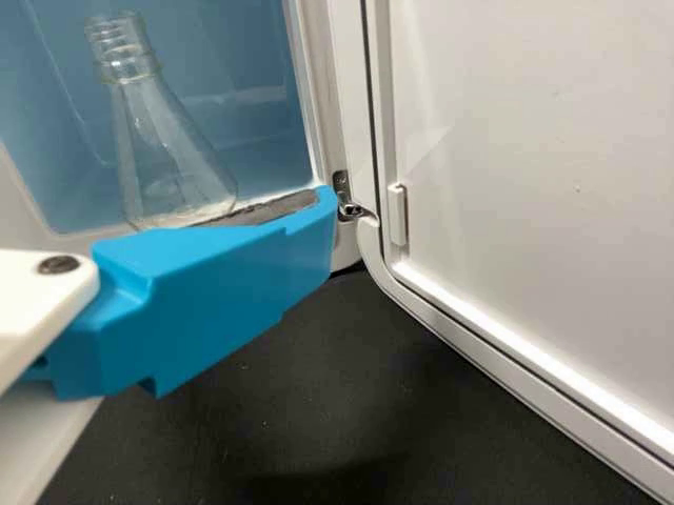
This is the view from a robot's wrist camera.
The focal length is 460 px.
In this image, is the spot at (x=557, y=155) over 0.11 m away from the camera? Yes
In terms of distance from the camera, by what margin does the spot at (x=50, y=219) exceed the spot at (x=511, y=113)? 0.188 m
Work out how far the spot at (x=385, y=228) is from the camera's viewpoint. 0.242 m
